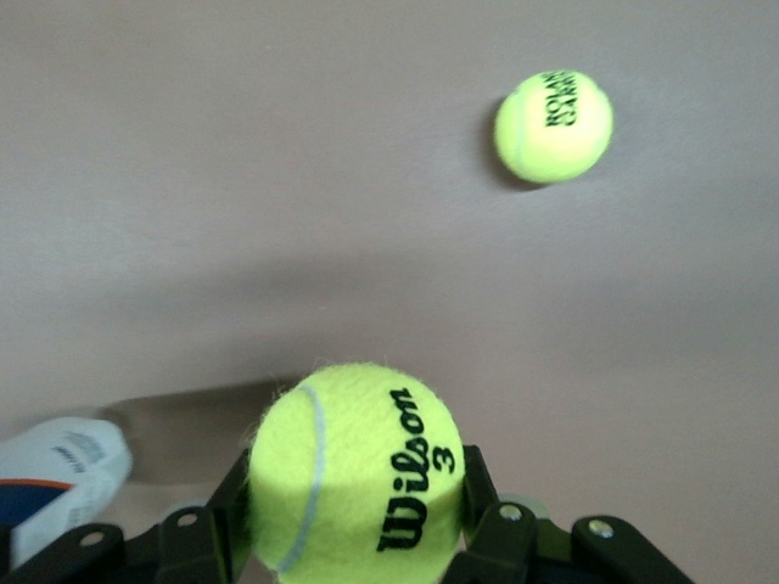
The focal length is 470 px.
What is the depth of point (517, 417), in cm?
36.4
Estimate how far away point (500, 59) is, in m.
0.32
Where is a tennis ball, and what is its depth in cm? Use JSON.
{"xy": [358, 461], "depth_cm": 11.5}
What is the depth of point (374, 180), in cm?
34.0
